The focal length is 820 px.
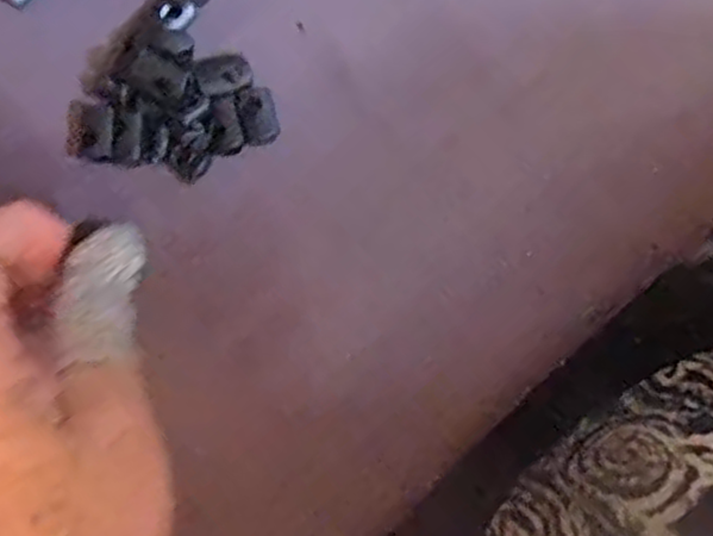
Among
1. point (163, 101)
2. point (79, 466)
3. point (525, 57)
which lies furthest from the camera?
point (525, 57)

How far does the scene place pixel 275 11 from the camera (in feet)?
1.003

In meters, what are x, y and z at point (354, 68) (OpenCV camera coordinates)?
(-0.001, -0.077, 0.308)

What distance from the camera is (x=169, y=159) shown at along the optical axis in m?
0.293

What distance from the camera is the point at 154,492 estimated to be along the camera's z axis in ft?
0.771

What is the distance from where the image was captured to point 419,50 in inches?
12.38

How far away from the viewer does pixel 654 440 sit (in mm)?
304

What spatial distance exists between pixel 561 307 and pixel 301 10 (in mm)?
151

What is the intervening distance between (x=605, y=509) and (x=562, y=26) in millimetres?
182

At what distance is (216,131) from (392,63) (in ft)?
0.242

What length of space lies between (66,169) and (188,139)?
47 mm

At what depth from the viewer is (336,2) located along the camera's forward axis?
310 millimetres

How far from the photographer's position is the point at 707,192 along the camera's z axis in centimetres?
32.4

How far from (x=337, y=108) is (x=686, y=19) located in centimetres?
14.5

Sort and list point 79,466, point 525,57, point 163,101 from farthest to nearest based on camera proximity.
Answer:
point 525,57 > point 163,101 > point 79,466

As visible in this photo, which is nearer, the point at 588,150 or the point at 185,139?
the point at 185,139

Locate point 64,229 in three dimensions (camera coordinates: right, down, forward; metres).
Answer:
(-0.091, -0.012, 0.253)

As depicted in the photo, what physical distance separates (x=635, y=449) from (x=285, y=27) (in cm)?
20.2

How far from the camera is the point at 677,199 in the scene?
1.062 feet

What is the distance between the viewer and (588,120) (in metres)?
0.324

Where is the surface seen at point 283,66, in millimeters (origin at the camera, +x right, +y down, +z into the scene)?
(-27, -76, 304)

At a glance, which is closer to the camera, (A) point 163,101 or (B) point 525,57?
(A) point 163,101
